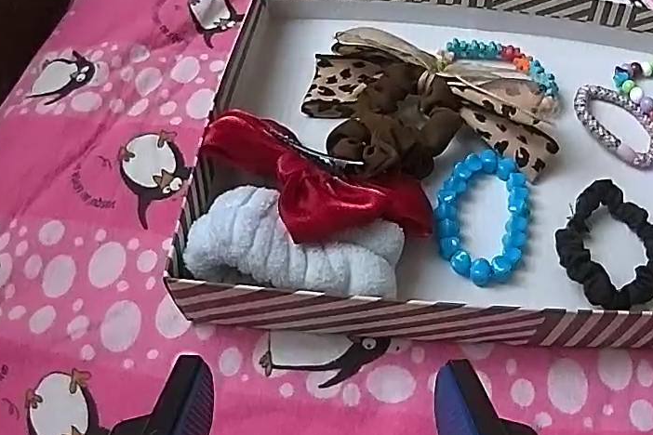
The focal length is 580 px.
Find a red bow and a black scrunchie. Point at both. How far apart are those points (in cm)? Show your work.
Red bow: pixel (320, 203), depth ≈ 22.3 cm
Black scrunchie: pixel (584, 270), depth ≈ 22.8 cm
Difference across the image ≈ 11.6 cm
Depth difference = 22.8 − 22.3 = 0.5 cm
Total distance = √(difference across the image² + depth difference²) = √(11.6² + 0.5²) = 11.6 cm
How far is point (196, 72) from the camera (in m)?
0.34
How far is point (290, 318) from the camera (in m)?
0.23
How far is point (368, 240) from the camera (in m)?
0.23
